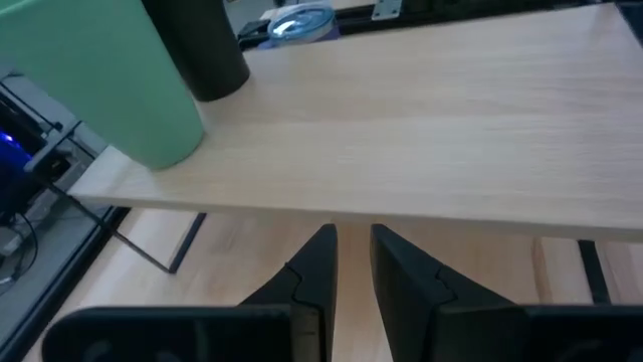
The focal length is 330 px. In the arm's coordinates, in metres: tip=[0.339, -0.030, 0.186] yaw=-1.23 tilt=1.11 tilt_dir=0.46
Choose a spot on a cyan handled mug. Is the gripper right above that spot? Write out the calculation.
Cyan handled mug: pixel (83, 44)
Spot straight below the gripper: (371, 300)
Error right in the image ≈ -0.129 m
Error up in the image ≈ 0.106 m
Image right, in the arm's axes = (cos(yaw), sin(yaw)) = (cos(-1.23), sin(-1.23)) = (0.334, -0.942)
Image up, in the arm's axes = (-sin(yaw), cos(yaw)) = (0.942, 0.334)
Move = error right × image right + error up × image up = -0.129 × (0.334, -0.942) + 0.106 × (0.942, 0.334) = (0.057, 0.157) m
Target = tip + move = (0.339, -0.030) + (0.057, 0.157) = (0.396, 0.127) m
Distance to move = √(0.057² + 0.157²) = 0.167 m
Lined up (within 0.02 m)? 0.167 ≥ 0.02, so no
